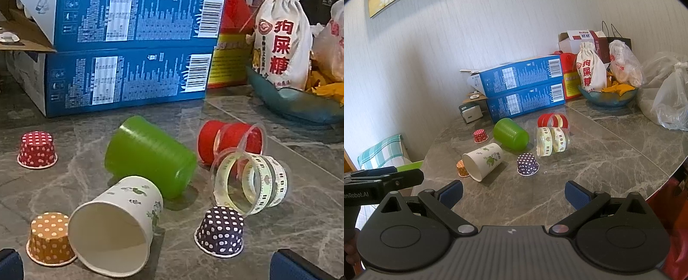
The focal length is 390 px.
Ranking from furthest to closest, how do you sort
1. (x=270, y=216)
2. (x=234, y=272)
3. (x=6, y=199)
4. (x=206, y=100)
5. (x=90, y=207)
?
(x=206, y=100) > (x=270, y=216) > (x=6, y=199) > (x=234, y=272) > (x=90, y=207)

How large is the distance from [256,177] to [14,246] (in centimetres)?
25.0

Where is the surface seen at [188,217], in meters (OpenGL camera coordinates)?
(0.019, -0.083, -0.417)

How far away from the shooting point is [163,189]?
16.47 inches

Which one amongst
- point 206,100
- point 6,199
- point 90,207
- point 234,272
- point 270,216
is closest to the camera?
point 90,207

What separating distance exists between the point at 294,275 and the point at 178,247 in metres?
0.260

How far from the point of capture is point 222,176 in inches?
17.85

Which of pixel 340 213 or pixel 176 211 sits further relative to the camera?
pixel 340 213

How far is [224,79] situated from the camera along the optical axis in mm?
812

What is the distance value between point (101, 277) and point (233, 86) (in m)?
0.595

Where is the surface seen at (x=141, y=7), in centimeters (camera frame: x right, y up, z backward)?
(-4.5, 20.2, -57.5)

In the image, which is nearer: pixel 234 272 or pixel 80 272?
pixel 80 272

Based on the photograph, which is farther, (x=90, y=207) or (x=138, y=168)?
(x=138, y=168)

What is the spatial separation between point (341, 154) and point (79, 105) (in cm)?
43.5

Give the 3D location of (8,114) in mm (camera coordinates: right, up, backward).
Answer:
(-254, 43, -575)

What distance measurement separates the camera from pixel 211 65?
774 mm

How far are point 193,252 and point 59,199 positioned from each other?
0.154 meters

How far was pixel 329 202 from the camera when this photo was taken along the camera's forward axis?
1.586 ft

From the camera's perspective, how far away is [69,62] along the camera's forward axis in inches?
21.69

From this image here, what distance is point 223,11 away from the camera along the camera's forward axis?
2.410ft

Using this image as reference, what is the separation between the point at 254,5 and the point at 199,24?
13.63 inches

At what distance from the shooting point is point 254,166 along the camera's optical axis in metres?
0.405

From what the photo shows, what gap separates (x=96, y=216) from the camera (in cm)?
30.9
